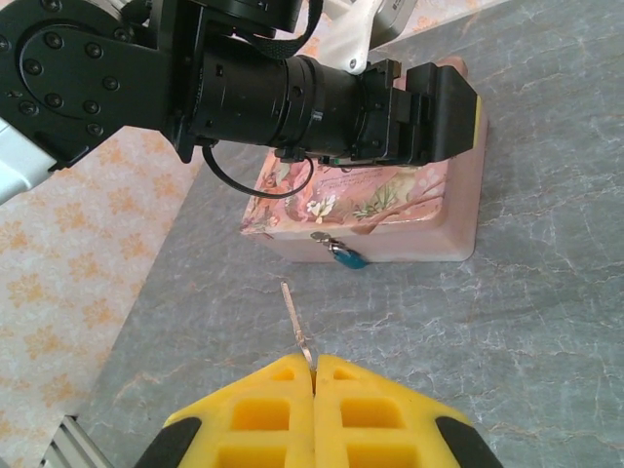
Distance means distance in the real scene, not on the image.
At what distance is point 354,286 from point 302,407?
1.150 ft

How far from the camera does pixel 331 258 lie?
1.428ft

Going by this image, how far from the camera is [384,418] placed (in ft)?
0.24

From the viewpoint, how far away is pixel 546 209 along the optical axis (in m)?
0.32

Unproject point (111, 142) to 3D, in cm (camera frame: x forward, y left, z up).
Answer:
(73.7, 39.8, 17.1)

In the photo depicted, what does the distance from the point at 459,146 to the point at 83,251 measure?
2.301ft

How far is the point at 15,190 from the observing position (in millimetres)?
175

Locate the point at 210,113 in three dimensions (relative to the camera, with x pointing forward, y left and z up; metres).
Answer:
(0.189, 0.053, 0.058)

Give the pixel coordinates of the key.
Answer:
[295,318]

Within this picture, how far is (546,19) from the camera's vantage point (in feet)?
1.38

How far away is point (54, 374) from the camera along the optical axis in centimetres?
67.0

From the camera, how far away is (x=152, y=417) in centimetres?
52.6

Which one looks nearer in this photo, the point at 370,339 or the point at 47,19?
the point at 47,19

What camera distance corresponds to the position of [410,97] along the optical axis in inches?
9.10

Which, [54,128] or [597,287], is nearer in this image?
[54,128]

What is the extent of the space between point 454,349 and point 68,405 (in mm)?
710

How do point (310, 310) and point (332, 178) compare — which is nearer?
point (332, 178)

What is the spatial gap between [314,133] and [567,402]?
246 millimetres

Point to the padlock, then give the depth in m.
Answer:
(345, 257), 0.398 m
